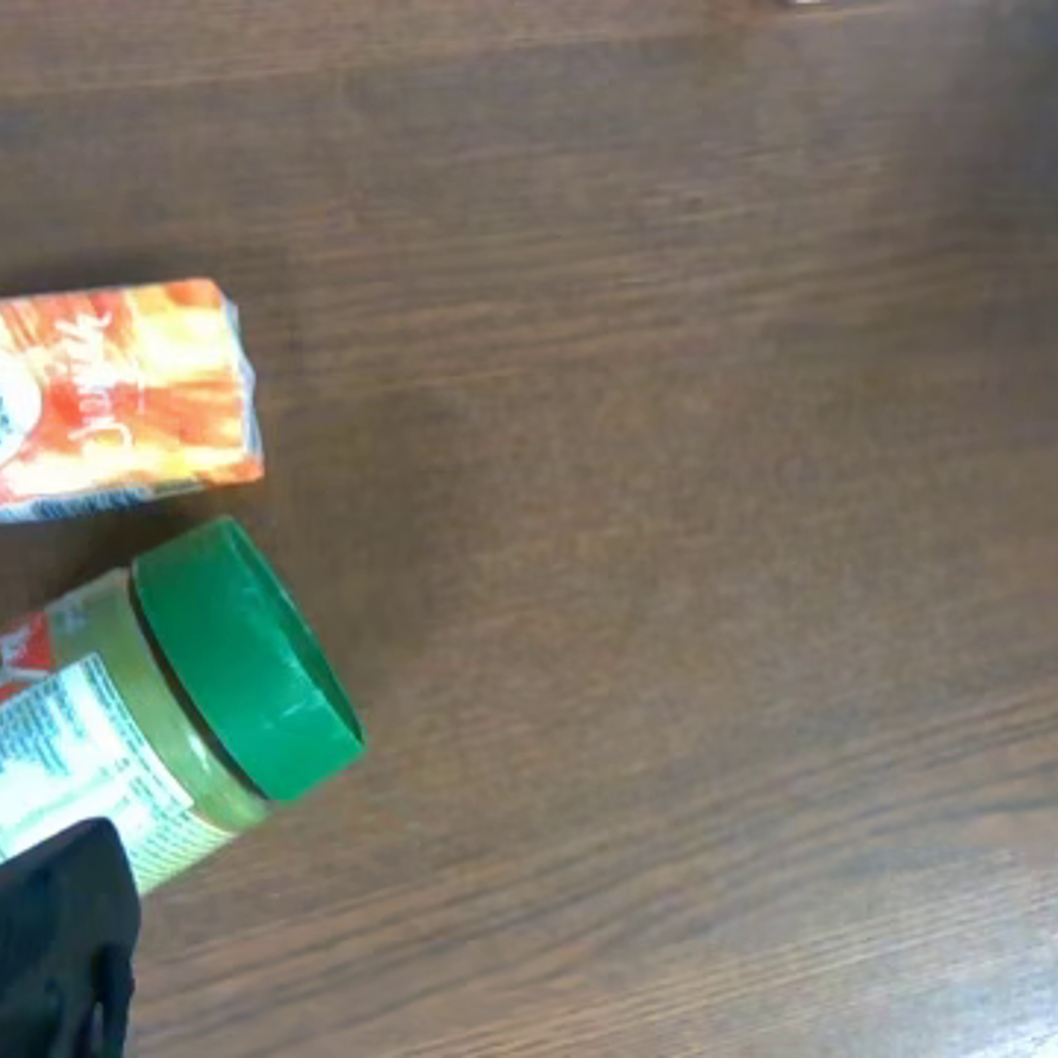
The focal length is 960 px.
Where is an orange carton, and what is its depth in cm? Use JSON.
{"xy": [89, 386], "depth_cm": 23.8}
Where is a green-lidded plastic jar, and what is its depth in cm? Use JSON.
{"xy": [148, 709], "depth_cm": 19.0}
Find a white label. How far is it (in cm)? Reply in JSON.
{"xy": [51, 762], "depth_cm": 18.5}
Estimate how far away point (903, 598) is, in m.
0.29
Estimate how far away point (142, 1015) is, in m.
0.24
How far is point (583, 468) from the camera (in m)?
0.28
